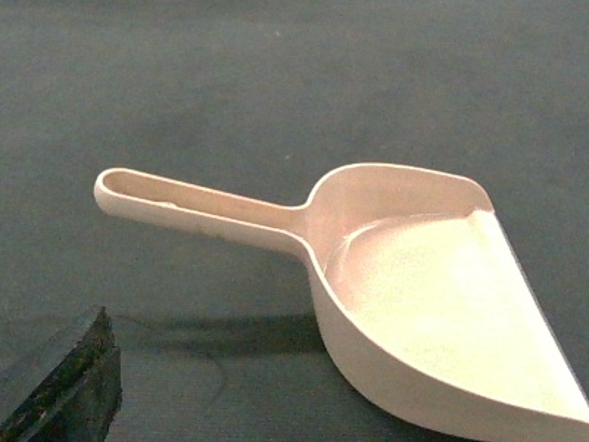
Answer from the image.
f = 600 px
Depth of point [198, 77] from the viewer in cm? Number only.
82.4
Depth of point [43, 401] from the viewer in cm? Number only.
8.2
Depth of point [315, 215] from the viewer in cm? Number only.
40.9
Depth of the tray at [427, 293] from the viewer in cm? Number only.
41.9
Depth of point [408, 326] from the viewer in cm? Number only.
39.0
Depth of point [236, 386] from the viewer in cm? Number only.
35.8
